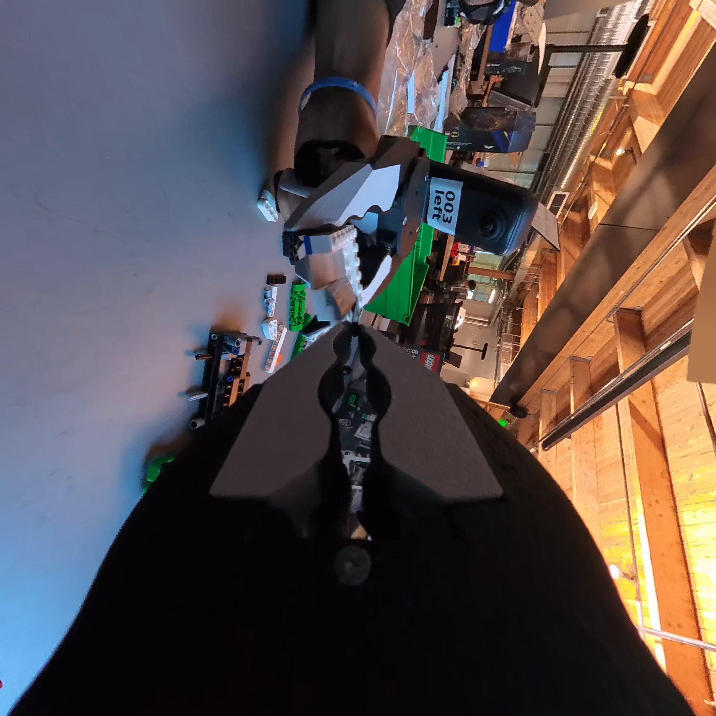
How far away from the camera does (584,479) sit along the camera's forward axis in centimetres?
428.8

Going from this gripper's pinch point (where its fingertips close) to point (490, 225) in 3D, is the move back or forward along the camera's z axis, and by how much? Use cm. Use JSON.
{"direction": "forward", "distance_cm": 6.8}

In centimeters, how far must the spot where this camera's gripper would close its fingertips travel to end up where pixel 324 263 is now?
3.5

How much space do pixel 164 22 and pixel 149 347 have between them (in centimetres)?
17.7

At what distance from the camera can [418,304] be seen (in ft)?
7.026

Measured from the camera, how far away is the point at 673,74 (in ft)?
14.214

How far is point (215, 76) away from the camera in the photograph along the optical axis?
0.194 metres

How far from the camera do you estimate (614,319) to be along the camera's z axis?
4219 mm

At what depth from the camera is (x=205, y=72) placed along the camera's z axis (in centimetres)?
18.7

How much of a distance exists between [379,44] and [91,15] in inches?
8.08

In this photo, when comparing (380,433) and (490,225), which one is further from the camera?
(490,225)

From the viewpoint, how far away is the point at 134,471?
20.6cm

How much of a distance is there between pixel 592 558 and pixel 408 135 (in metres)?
0.596

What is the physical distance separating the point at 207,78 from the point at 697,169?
184.73 inches

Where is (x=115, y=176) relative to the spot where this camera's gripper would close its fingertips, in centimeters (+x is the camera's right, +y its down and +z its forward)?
(-12.4, -7.8, 0.2)

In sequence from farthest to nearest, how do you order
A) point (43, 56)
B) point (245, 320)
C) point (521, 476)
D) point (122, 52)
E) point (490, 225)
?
1. point (245, 320)
2. point (490, 225)
3. point (122, 52)
4. point (43, 56)
5. point (521, 476)

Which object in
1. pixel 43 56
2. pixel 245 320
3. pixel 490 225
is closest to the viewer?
pixel 43 56

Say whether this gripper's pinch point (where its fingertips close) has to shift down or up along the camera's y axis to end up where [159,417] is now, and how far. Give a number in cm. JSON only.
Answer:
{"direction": "down", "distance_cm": 5.8}

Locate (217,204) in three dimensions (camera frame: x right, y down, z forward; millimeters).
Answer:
(-103, -112, 219)

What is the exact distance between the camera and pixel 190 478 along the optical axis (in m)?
0.068

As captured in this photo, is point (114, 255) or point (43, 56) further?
point (114, 255)

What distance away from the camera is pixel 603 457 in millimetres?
4238

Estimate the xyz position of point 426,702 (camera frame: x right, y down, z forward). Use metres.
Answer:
(0.008, 0.042, 0.037)

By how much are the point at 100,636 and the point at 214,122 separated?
0.259m

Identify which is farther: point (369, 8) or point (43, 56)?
point (369, 8)

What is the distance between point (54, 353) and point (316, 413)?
0.152 metres

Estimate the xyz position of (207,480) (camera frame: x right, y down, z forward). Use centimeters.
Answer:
(-3.4, 2.7, 6.7)
